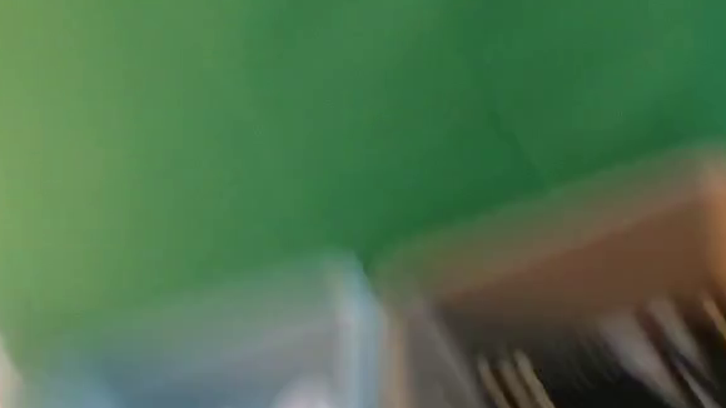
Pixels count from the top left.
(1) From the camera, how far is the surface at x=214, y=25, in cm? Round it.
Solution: In camera coordinates, the surface at x=214, y=25 has a depth of 65 centimeters.
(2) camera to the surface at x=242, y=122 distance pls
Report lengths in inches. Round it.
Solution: The distance from the camera to the surface at x=242, y=122 is 26 inches.
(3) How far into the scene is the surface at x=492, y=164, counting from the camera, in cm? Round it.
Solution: Seen from the camera, the surface at x=492, y=164 lies at a depth of 69 centimeters.
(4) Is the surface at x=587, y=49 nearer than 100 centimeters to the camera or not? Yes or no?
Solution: Yes.
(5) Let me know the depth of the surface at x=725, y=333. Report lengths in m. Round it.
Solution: The z-distance from the camera to the surface at x=725, y=333 is 0.60 meters.
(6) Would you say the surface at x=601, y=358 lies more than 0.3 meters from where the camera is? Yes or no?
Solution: Yes.
